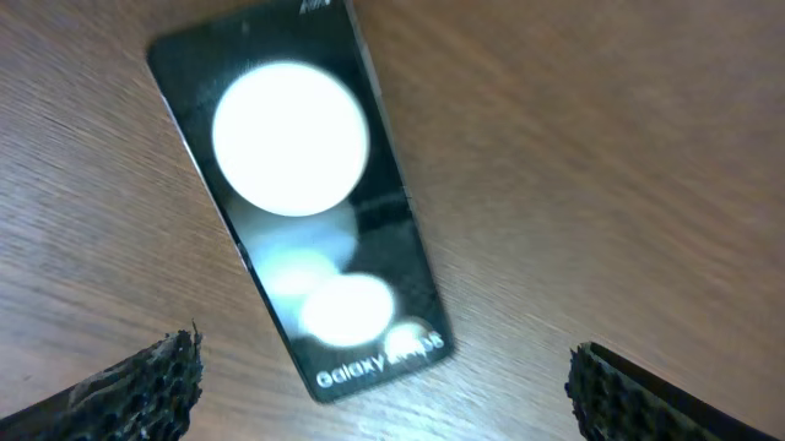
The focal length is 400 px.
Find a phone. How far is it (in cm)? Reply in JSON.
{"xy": [265, 77], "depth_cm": 14.3}
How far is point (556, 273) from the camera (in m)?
0.19
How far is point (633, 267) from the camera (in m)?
0.20
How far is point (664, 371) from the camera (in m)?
0.22
